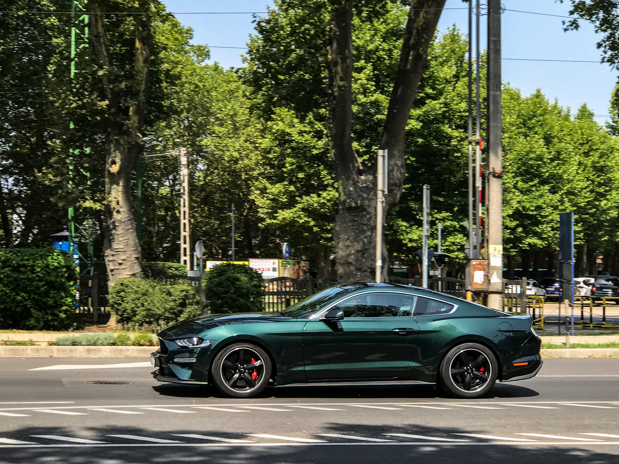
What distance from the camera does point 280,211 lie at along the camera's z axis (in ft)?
148

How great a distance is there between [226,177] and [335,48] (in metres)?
43.3

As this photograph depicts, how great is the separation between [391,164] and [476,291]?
3.85 m

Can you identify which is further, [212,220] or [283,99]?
[212,220]

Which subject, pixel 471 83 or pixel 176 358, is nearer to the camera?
pixel 176 358

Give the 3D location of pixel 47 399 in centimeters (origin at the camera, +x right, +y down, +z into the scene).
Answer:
(-316, 202, 1072)

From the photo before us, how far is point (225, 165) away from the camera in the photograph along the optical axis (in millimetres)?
62328

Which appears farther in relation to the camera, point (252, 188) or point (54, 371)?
point (252, 188)

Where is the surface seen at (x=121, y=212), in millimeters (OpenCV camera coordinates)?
(-4720, -481, 22456)

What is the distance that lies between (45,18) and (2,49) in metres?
2.84

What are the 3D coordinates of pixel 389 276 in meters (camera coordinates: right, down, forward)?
(2.59, 1.45, 28.73)

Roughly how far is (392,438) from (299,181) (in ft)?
120

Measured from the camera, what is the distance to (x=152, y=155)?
178ft

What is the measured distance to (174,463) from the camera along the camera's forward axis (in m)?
7.06

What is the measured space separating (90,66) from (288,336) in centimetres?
1345

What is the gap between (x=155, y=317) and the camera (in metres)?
20.9

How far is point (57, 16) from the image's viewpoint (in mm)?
33608

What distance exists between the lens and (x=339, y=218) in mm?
20564

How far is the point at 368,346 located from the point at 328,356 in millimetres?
503

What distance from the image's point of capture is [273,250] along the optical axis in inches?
2889

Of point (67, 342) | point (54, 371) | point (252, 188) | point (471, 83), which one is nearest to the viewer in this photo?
point (54, 371)

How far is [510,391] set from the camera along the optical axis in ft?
40.0

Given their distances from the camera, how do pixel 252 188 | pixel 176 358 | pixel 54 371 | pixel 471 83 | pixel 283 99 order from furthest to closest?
1. pixel 252 188
2. pixel 471 83
3. pixel 283 99
4. pixel 54 371
5. pixel 176 358
